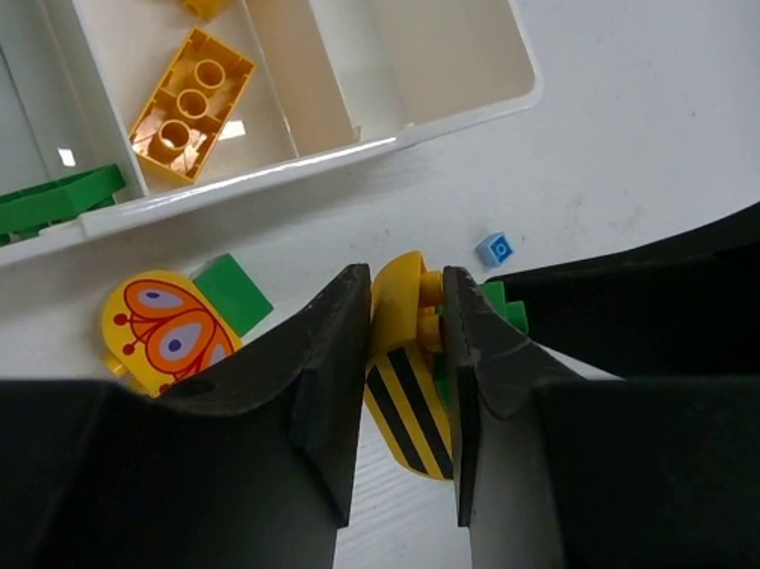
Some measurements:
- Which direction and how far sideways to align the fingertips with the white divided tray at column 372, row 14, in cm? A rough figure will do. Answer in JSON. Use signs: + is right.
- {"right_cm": -3}
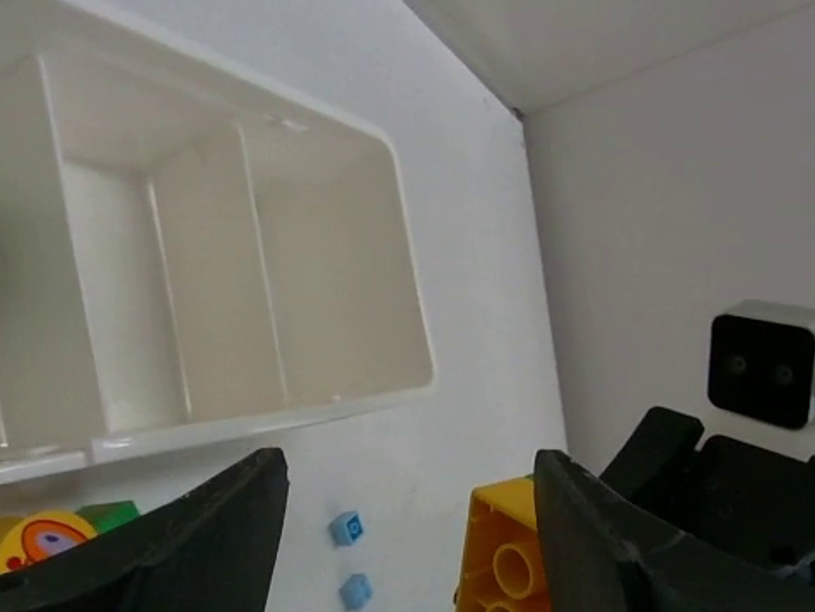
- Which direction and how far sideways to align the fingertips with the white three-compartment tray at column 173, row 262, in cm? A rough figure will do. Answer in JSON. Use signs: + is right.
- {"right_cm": -12}
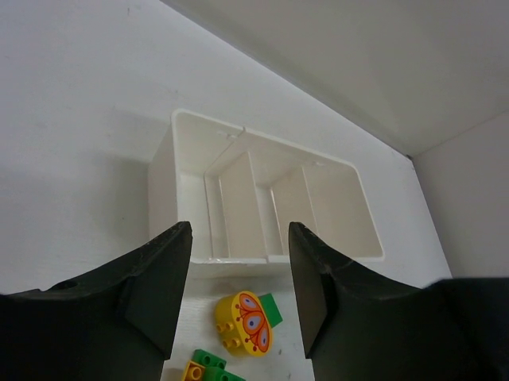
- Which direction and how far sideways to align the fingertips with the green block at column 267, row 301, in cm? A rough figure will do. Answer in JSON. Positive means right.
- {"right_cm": 2}
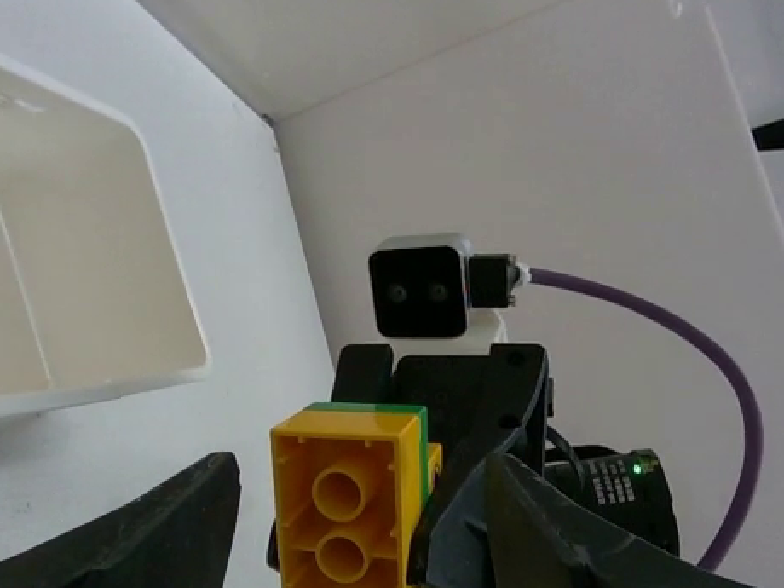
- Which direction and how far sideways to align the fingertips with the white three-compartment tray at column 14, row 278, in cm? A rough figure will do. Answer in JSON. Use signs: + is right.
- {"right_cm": -15}
